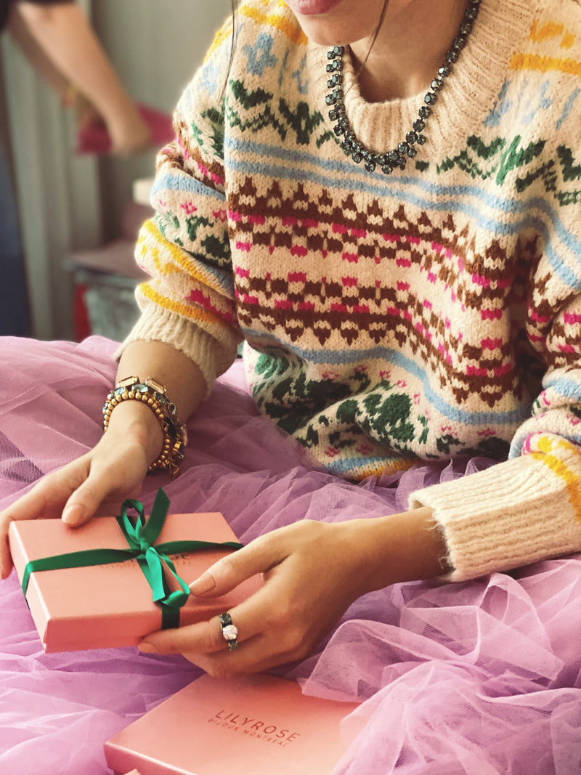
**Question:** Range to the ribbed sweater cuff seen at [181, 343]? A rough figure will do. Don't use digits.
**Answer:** One hundred fifteen centimetres.

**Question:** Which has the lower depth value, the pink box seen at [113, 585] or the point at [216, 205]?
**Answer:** The pink box seen at [113, 585].

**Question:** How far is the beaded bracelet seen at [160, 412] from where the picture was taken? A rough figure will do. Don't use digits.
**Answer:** One hundred eight centimetres.

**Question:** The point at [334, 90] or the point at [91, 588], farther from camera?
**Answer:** The point at [334, 90].

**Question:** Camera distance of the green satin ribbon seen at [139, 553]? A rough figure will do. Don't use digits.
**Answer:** Ninety centimetres.

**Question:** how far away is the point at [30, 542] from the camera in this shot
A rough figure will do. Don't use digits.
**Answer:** Eighty-eight centimetres.

